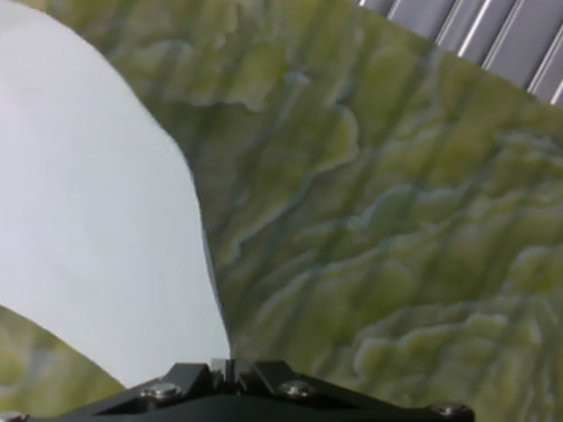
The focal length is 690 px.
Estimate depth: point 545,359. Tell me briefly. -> Depth: 56.5 cm.
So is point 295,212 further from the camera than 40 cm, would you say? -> Yes.
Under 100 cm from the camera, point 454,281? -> Yes.
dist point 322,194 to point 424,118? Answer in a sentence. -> That's roughly 8.9 cm.
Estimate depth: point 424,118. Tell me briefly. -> About 49.4 cm.
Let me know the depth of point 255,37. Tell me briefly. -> Looks like 45.9 cm.
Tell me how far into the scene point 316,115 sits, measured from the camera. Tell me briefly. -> Approximately 48.0 cm.
